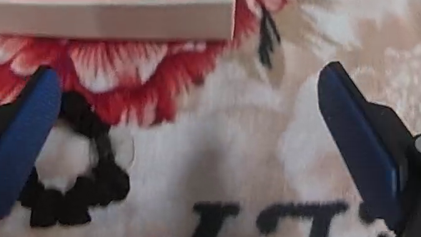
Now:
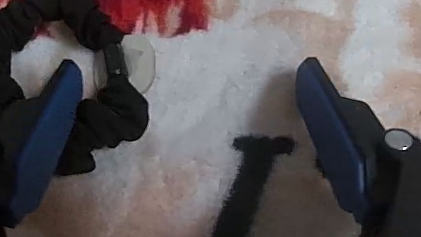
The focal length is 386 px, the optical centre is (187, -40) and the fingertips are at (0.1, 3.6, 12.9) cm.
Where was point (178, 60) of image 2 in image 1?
[153, 145]
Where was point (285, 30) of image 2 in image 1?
[237, 121]
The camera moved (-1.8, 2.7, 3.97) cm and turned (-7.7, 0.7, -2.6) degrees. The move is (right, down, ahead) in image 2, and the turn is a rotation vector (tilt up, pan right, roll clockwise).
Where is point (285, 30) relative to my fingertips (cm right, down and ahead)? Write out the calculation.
In image 1: (237, 121)
Lens distortion: large, but it mostly cancels out here
With the camera's turn undone = (237, 121) rotated by (7.7, -0.7, 2.6) degrees = (224, 65)
Parallax in x = 224 − 285 = -61 px
Pixels from centre = 224 − 187 = 37 px
Depth = (focal length × move right − pixels from centre × move ahead) ÷ parallax = (386 × (-1.8) − 37 × 3.97) ÷ (-61) = (-694.8 − 146.89) ÷ (-61) = -841.69 ÷ (-61) = 13.8 cm
Right of the camera = (x − centre x) × depth ÷ focal length = (285 − 187) × 13.8 ÷ 386 = 3.5 cm
Down from the camera = (y − centre y) × depth ÷ focal length = (30 − (-40)) × 13.8 ÷ 386 = 2.5 cm
From the fingertips = (right, down, depth) − fingertips = (3.5, 2.5, 13.8) − (0.1, 3.6, 12.9) = (3.4, -1.1, 0.9) cm
Between the fingers? maybe
